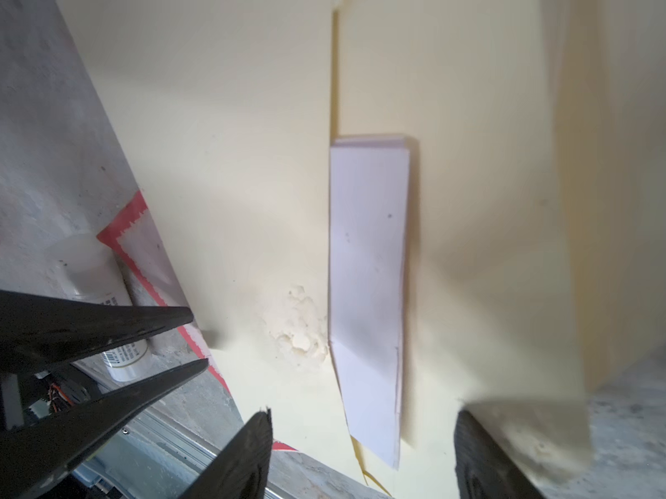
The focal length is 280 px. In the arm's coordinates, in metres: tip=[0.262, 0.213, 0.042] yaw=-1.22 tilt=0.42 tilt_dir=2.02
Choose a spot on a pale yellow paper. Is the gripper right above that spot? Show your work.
Pale yellow paper: pixel (210, 75)
Going straight down, the gripper lands at: (374, 380)
Offset right in the image ≈ -0.054 m
Offset up in the image ≈ 0.096 m
Image right, in the arm's axes = (cos(yaw), sin(yaw)) = (cos(-1.22), sin(-1.22)) = (0.344, -0.939)
Image up, in the arm's axes = (-sin(yaw), cos(yaw)) = (0.939, 0.344)
Move = offset right × image right + offset up × image up = -0.054 × (0.344, -0.939) + 0.096 × (0.939, 0.344) = (0.072, 0.084) m
New position = tip + move = (0.262, 0.213) + (0.072, 0.084) = (0.334, 0.297) m
Length of the move = √(0.072² + 0.084²) = 0.111 m
Lined up (within 0.02 m)? 0.111 ≥ 0.02, so no
